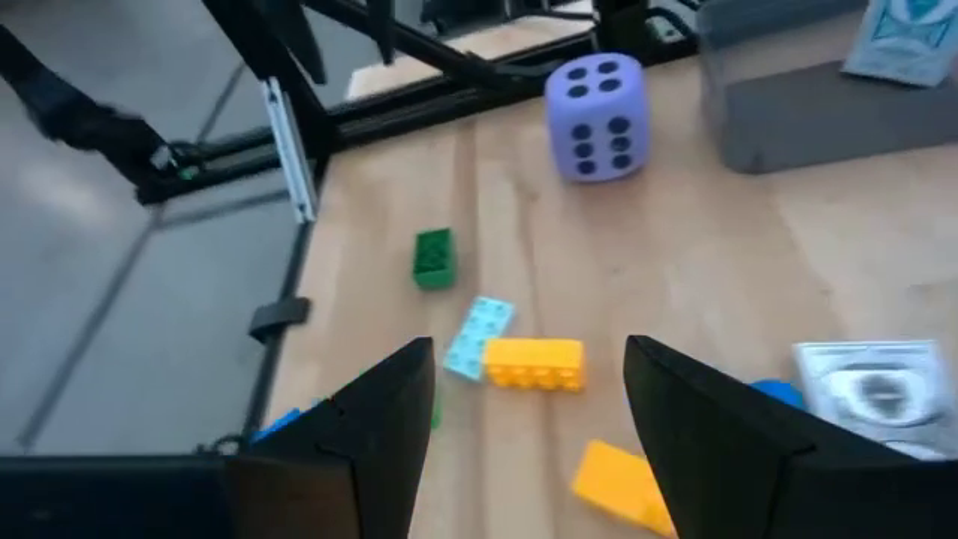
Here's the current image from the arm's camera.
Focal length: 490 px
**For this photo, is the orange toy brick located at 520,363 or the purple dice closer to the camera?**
the orange toy brick

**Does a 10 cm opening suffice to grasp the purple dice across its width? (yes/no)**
yes

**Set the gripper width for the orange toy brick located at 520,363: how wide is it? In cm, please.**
around 3.3 cm

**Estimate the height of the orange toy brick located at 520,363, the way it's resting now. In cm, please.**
around 3.2 cm

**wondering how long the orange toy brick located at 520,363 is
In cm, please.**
around 6.4 cm

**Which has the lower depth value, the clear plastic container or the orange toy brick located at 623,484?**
the orange toy brick

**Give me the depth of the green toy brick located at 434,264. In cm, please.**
around 40.1 cm

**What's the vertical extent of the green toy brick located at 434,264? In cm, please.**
around 2.2 cm

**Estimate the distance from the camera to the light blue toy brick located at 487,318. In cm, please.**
around 36.8 cm

